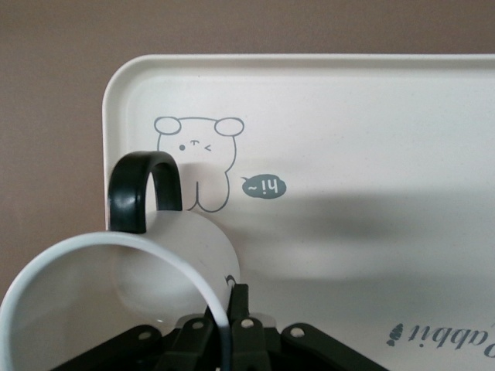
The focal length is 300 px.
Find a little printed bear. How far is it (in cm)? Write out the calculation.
Position in the image: (197, 158)
Endpoints: (198, 207), (199, 116)
Apparent size = sqrt((199 - 198)**2 + (207 - 116)**2) = 91 px
True size ~ 6.0 cm
Distance from the camera = focal length * true size / apparent size = 300 * 6.0 / 91 = 19.8 cm
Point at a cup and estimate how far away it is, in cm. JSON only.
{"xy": [135, 297], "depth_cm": 18.6}
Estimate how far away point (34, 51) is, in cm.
20.2
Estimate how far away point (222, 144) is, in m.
0.20
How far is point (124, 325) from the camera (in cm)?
17.9
